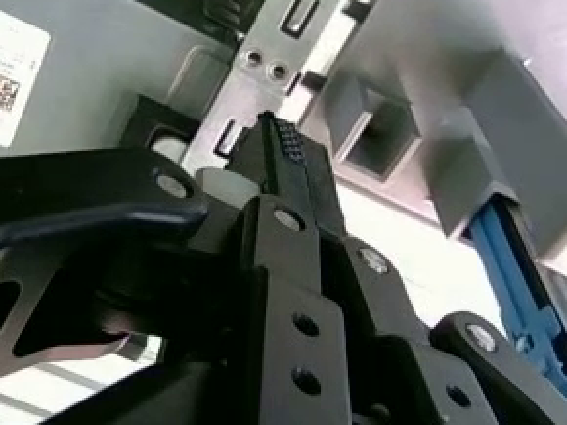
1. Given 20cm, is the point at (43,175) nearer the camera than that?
yes
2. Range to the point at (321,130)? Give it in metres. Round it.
0.39m
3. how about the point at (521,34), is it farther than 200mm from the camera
yes
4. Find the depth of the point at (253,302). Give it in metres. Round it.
0.10m
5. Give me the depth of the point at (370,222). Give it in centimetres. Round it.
42cm
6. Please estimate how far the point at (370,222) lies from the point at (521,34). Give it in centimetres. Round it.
12cm
